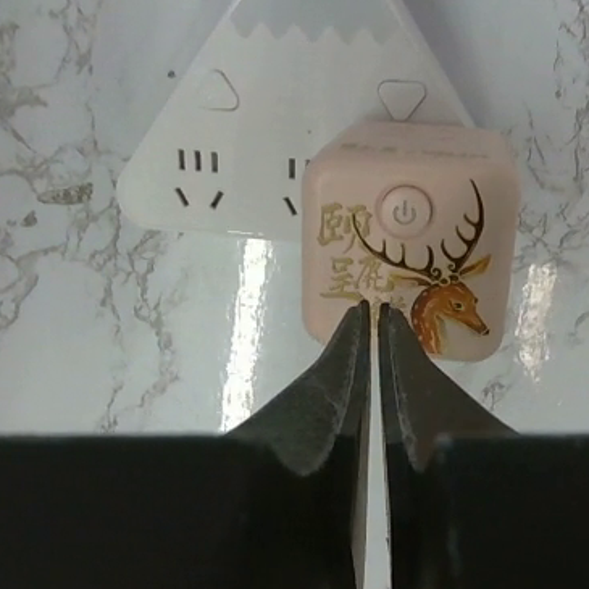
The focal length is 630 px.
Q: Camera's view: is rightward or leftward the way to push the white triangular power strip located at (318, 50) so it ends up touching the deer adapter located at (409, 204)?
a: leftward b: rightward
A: b: rightward
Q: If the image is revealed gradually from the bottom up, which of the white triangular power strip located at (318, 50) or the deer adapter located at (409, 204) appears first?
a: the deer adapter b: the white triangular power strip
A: a: the deer adapter
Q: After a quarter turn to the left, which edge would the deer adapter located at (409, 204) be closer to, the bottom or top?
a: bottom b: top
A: b: top
